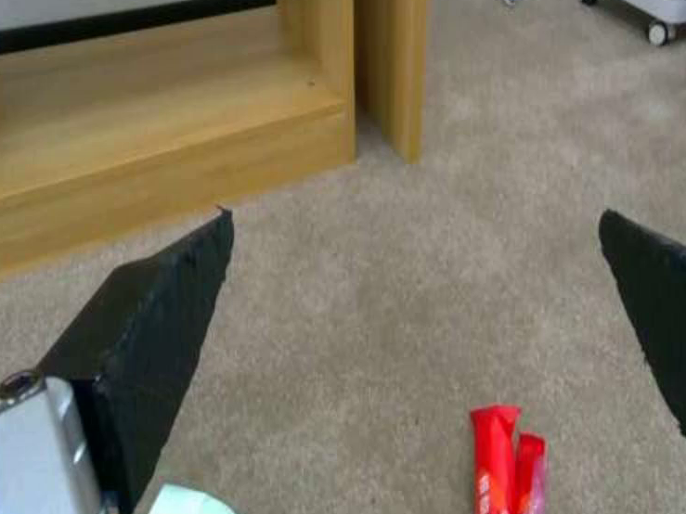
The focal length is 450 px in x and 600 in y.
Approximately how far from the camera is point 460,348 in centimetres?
53.0

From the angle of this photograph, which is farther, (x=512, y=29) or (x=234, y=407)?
(x=512, y=29)

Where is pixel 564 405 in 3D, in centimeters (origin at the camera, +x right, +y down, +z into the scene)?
(24.4, 12.3, 47.8)

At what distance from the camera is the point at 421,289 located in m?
0.584

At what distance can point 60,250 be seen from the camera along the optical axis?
63.5cm

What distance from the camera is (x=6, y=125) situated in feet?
2.198

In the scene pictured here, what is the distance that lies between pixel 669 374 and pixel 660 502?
0.431 m

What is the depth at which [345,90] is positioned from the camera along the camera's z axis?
2.281ft

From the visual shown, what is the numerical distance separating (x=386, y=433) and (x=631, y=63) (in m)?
0.914

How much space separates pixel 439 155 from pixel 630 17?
2.591 feet

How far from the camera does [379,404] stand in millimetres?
491

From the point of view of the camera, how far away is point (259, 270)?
61.4cm

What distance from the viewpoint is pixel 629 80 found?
35.82 inches

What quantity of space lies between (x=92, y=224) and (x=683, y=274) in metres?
0.684

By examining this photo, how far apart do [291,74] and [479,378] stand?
0.482 meters

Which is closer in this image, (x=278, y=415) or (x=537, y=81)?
(x=278, y=415)

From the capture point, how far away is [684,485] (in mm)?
422

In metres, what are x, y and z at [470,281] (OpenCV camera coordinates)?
(0.170, 0.025, 0.590)

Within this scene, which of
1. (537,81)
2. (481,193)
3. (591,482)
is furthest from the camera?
(537,81)

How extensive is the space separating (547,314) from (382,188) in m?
0.286

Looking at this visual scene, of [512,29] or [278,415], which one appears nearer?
[278,415]

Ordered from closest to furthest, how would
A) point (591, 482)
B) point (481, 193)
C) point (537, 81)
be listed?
point (591, 482)
point (481, 193)
point (537, 81)

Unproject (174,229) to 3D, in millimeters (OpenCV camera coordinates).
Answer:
(-240, -30, 672)
